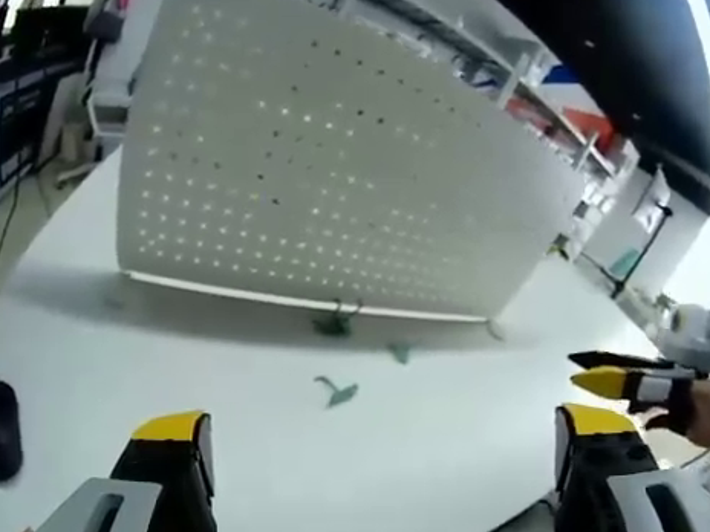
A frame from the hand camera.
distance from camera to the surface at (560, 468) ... 7.2 cm
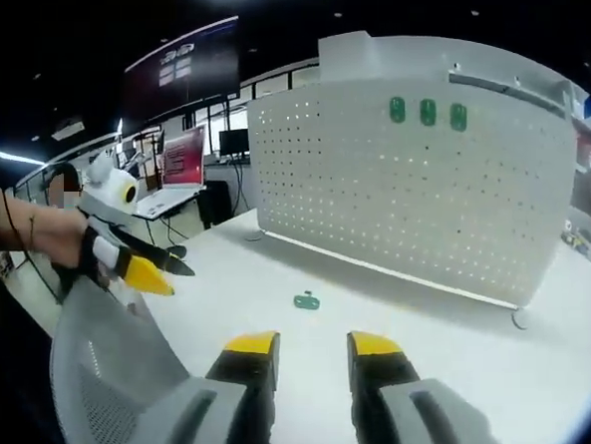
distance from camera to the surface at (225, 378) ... 5.6 cm
